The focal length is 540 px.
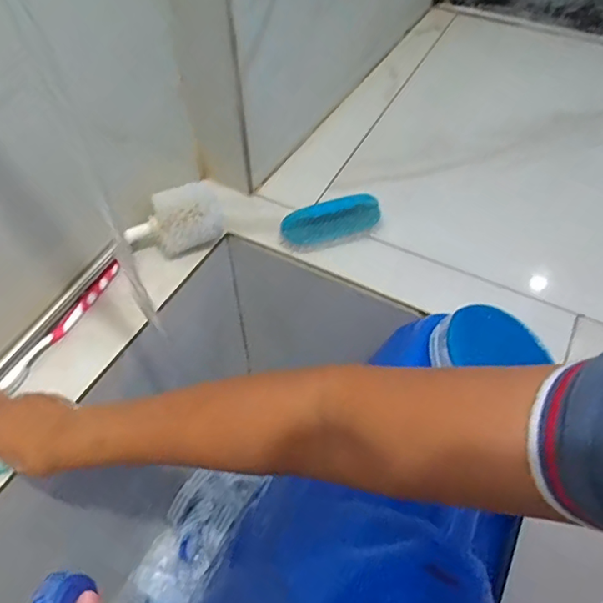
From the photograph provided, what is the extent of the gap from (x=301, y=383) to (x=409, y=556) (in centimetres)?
14.0

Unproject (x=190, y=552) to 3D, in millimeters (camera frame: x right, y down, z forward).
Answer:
(-161, 361, 800)

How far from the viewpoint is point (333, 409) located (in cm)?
30.8

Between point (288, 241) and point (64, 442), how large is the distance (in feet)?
1.071

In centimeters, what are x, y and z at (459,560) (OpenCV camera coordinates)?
(10.4, 16.9, 36.6)

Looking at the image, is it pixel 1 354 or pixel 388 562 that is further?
pixel 1 354

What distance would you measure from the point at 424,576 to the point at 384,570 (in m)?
0.026

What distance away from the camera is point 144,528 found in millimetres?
815

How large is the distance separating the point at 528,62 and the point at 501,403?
98.8cm

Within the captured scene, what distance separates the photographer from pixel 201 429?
1.172 ft

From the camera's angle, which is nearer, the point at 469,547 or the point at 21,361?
the point at 469,547

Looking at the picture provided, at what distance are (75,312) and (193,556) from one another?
1.392 ft

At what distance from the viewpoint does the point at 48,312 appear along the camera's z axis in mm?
548

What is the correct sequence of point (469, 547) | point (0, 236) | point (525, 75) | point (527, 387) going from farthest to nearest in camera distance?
point (525, 75) → point (0, 236) → point (469, 547) → point (527, 387)

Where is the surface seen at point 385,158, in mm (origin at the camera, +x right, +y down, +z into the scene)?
(119, -201, 744)

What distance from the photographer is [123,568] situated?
2.585 feet

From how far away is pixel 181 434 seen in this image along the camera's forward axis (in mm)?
365

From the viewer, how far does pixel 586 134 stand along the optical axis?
80.8 centimetres

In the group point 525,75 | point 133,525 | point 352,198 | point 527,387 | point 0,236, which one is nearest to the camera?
point 527,387

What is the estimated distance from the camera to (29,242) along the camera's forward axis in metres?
0.507

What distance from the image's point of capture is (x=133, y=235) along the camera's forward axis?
602mm

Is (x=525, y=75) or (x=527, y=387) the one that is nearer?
(x=527, y=387)

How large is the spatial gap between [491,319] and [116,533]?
0.624 m
